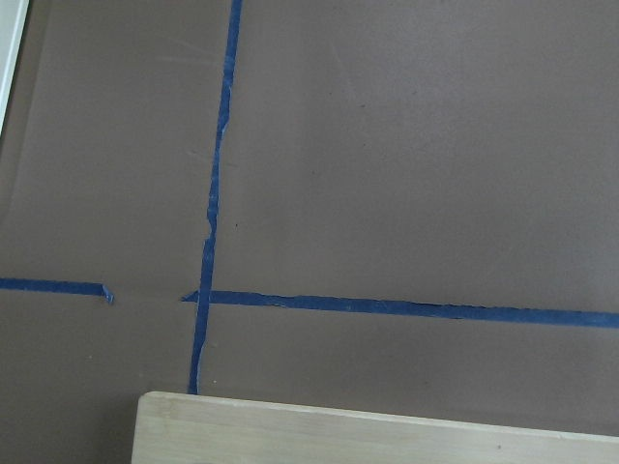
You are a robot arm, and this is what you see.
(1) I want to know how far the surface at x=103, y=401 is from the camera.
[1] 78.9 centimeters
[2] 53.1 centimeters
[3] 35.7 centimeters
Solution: [3] 35.7 centimeters
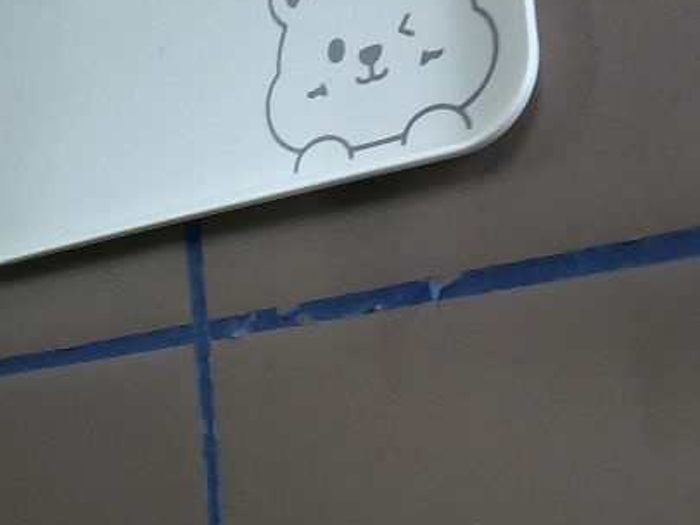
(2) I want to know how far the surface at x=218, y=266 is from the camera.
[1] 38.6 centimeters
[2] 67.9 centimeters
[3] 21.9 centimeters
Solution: [1] 38.6 centimeters
